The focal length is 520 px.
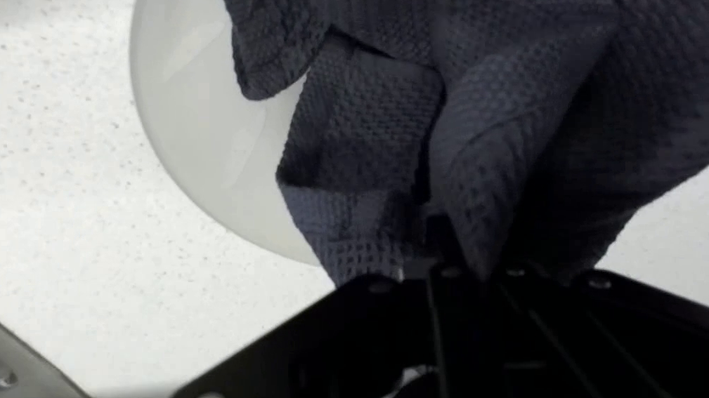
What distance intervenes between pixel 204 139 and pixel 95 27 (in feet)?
0.31

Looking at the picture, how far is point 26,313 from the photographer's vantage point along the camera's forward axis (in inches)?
17.30

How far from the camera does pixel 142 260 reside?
1.289ft

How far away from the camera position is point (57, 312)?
0.44m

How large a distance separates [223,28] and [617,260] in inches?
13.98

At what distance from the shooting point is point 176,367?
523 millimetres

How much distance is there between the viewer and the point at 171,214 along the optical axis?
1.172 feet

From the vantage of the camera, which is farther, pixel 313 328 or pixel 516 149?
pixel 516 149

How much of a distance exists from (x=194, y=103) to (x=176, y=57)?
0.02 metres

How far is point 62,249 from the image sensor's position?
381mm

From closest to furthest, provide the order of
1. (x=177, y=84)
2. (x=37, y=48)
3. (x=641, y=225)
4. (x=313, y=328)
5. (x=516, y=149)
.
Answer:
(x=313, y=328), (x=516, y=149), (x=177, y=84), (x=37, y=48), (x=641, y=225)

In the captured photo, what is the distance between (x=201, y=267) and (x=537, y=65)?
32.9cm

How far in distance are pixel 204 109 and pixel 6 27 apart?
125mm

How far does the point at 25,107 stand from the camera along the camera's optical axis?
11.37 inches

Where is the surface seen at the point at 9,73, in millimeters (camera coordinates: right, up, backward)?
(-181, 66, -273)

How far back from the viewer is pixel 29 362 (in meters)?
0.50

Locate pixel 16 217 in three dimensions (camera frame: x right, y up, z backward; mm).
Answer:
(-230, -13, -354)

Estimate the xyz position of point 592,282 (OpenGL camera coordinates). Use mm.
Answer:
(55, -19, -119)

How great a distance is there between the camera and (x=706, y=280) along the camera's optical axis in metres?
0.44

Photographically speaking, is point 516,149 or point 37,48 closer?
point 516,149

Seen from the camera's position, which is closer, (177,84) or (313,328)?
(313,328)

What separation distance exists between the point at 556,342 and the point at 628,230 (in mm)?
338

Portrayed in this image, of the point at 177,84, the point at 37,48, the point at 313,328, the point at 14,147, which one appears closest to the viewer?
the point at 313,328
